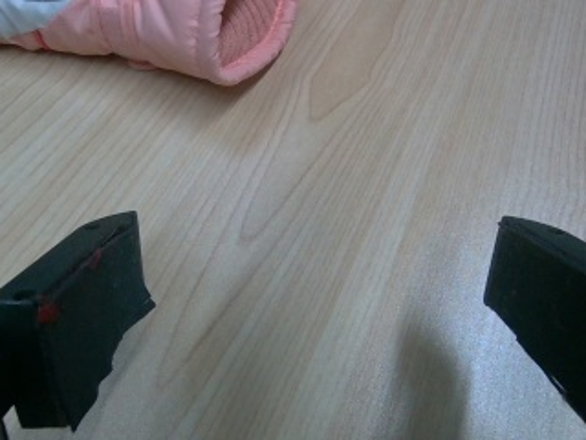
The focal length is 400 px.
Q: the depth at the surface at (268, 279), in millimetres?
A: The depth is 124 millimetres.
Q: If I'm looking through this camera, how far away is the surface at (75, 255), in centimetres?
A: Somewhere near 7.2 centimetres.
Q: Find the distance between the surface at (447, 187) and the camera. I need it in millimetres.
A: Close to 140 millimetres.
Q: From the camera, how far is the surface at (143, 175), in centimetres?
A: Close to 14.7 centimetres.
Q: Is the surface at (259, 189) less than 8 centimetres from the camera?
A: No.
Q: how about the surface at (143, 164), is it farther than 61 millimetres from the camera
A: Yes.
